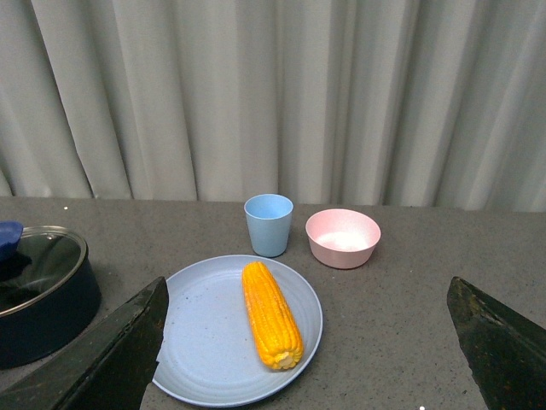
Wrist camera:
The physical width of the corn at [270, 313] comes out to 5.1 centimetres.
The estimated depth of the corn at [270, 313] from the camera is 39.1 centimetres.
